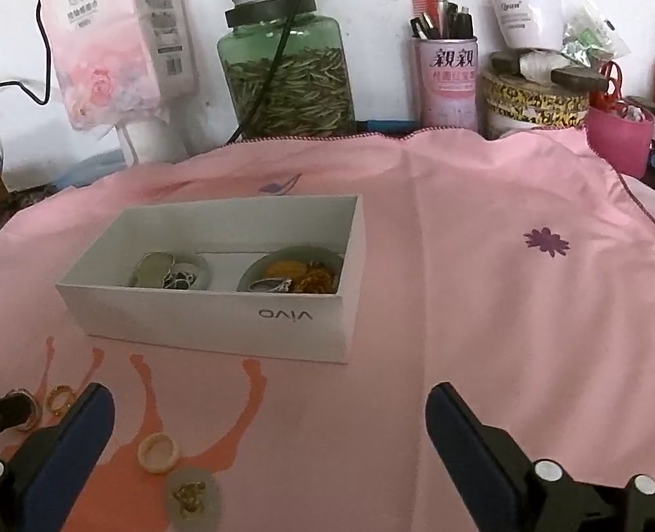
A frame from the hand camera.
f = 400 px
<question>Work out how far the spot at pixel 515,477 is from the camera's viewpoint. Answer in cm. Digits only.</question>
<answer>6.9</answer>
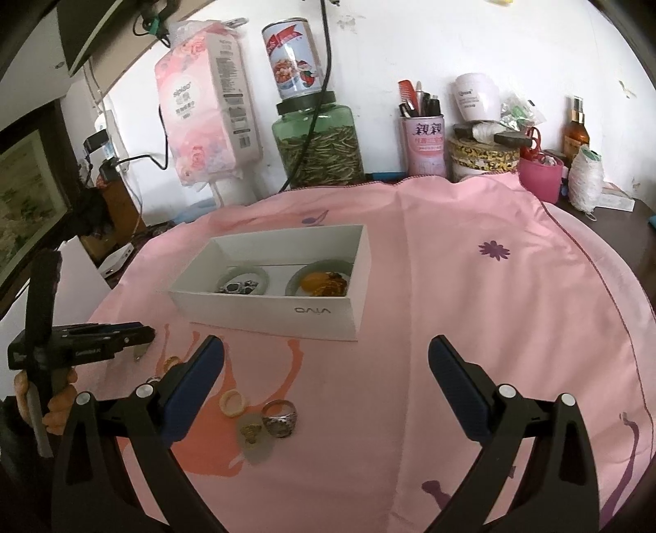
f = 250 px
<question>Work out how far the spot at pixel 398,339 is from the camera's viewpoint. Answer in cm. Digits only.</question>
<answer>17.5</answer>
